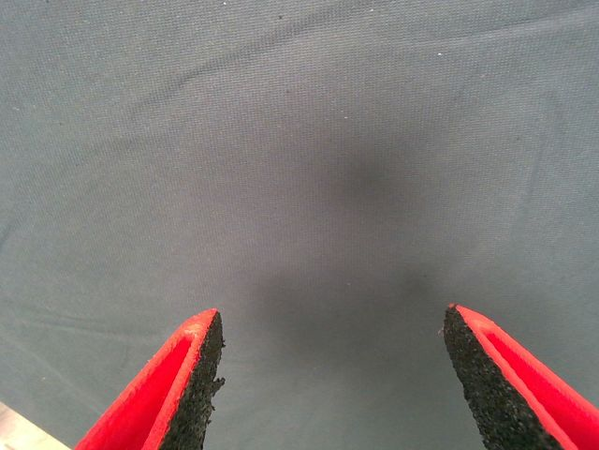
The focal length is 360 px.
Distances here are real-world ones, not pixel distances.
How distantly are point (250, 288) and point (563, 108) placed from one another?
0.140m

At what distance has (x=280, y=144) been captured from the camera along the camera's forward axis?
0.448 feet

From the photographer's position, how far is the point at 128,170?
0.470 feet

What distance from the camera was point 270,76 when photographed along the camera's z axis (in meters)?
0.127

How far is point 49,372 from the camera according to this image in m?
0.192

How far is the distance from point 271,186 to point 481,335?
9.1 centimetres

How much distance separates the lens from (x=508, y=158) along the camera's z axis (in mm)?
134

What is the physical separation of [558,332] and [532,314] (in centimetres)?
1.7

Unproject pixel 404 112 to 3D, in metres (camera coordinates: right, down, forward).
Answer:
(0.037, -0.043, 0.130)

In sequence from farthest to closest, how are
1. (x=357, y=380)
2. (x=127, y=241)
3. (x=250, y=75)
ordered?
(x=357, y=380) → (x=127, y=241) → (x=250, y=75)

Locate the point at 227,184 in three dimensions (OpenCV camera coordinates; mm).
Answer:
(-29, -19, 144)

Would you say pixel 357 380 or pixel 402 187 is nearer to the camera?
pixel 402 187

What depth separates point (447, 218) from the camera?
0.145 m

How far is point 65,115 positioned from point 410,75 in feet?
0.421

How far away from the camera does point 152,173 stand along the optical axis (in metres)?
0.143

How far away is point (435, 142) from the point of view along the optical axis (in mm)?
133

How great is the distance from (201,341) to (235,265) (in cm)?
7.8

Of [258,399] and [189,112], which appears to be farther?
[258,399]

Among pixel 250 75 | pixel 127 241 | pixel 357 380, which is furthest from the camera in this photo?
pixel 357 380

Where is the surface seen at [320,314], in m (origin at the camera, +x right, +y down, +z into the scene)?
(0.009, 0.038, 0.167)

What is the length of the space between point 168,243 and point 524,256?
15.1cm

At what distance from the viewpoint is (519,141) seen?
0.132 metres

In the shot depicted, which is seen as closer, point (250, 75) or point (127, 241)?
point (250, 75)
